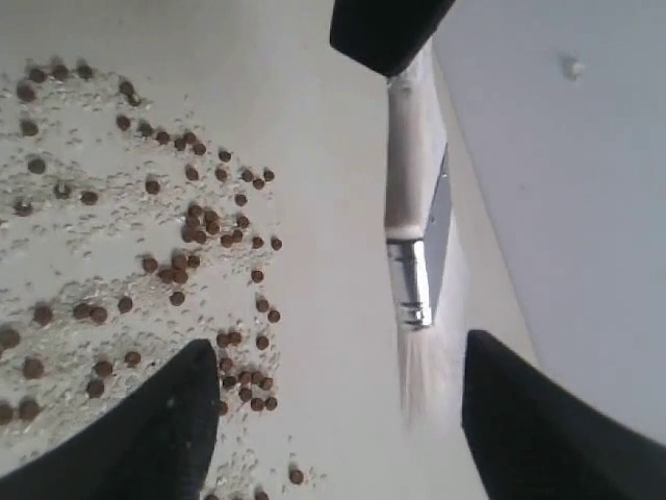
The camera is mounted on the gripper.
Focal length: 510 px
the depth at pixel (307, 452) (inches)?
Answer: 12.3 inches
Please tell me the depth of pixel (354, 158) as seen from the camera. Use inches.
Answer: 16.9 inches
How far does pixel (489, 341) lie from the point of view of this shot (inches)?
Answer: 4.4 inches
